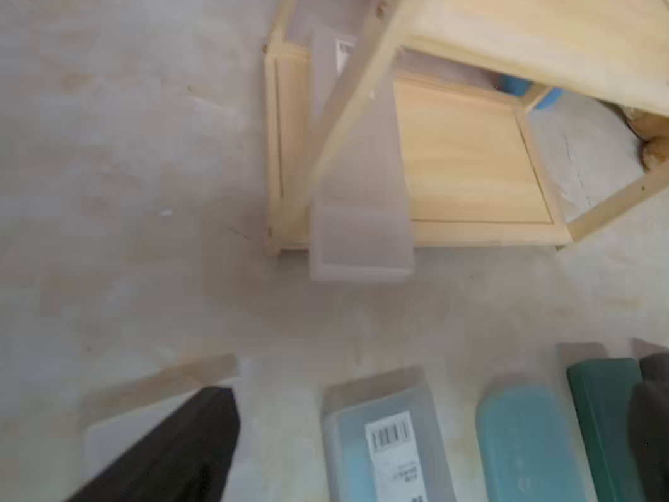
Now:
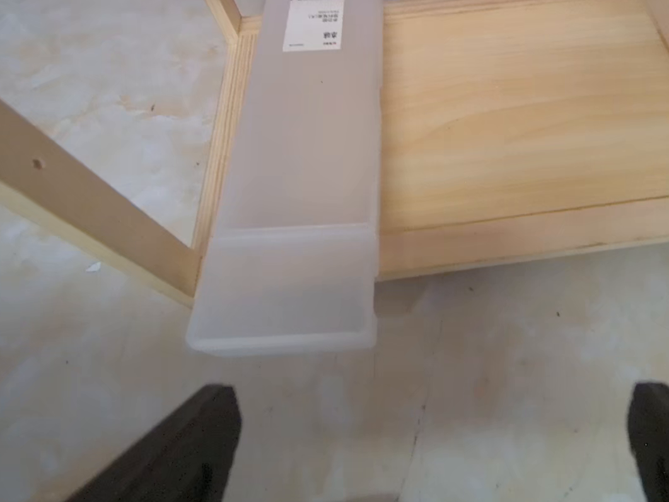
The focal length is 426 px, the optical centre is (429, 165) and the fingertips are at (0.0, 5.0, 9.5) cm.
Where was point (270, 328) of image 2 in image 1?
[363, 263]
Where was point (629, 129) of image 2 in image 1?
[507, 184]
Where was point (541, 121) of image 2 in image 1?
[468, 170]
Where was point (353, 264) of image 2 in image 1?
[400, 235]
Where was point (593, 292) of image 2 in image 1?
[487, 268]
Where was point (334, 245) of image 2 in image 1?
[388, 223]
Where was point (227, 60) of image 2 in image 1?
[264, 71]
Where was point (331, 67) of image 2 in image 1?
[377, 114]
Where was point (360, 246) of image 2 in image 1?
[402, 226]
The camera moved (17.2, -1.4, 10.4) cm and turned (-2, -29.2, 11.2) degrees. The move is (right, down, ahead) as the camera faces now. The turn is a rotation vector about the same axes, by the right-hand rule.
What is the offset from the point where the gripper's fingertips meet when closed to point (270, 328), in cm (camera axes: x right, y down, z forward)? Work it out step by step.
In image 1: (363, 263)
Lens distortion: small
With the camera's turn undone = (363, 263) rotated by (2, 29.2, -11.2) degrees = (606, 242)
Disparity in x = 606 - 270 = 336 px
Pixels from centre = 606 - 429 = 177 px
Depth = (focal length * move right - pixels from centre * move ahead) / disparity = (426 * 17.2 - 177 * 10.4) / 336 = (7327.2 - 1840.8) / 336 = 5486.4 / 336 = 16.3 cm
Right of the camera: about -6.1 cm
Down from the camera: about 5.8 cm
From the fingertips = (right, down, depth) - fingertips = (-6.1, 5.8, 16.3) - (0.0, 5.0, 9.5) = (-6.1, 0.8, 6.8) cm
Would the fingertips close on that exact spot? no
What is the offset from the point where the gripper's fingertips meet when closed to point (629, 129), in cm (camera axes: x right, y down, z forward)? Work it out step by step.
In image 1: (507, 184)
Lens distortion: small
With the camera's turn undone = (507, 184) rotated by (2, 29.2, -11.2) degrees = (781, 127)
Disparity in x = 781 - 629 = 152 px
Pixels from centre = 781 - 429 = 352 px
Depth = (focal length * move right - pixels from centre * move ahead) / disparity = (426 * 17.2 - 352 * 10.4) / 152 = (7327.2 - 3660.8) / 152 = 3666.4 / 152 = 24.1 cm
Right of the camera = (x - centre x) * depth / focal length = (629 - 429) * 24.1 / 426 = 11.3 cm
Down from the camera = (y - centre y) * depth / focal length = (129 - 165) * 24.1 / 426 = -2.0 cm
From the fingertips = (right, down, depth) - fingertips = (11.3, -2.0, 24.1) - (0.0, 5.0, 9.5) = (11.3, -7.0, 14.6) cm
Would the fingertips close on that exact spot? no
